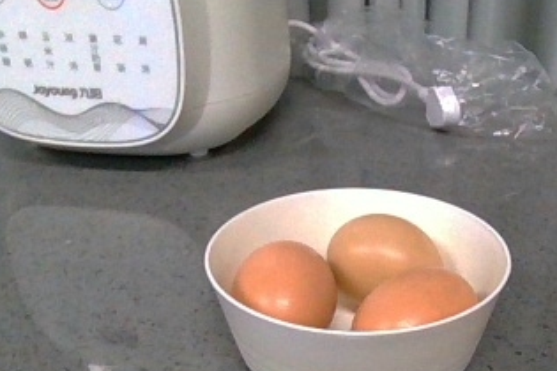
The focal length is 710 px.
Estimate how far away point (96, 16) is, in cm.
40.9
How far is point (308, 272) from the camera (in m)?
0.277
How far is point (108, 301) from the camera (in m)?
0.335
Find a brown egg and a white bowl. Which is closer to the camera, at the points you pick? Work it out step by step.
Brown egg: pixel (285, 280), depth ≈ 27.1 cm
White bowl: pixel (336, 368), depth ≈ 24.1 cm
Depths: 24.1 < 27.1
Answer: white bowl
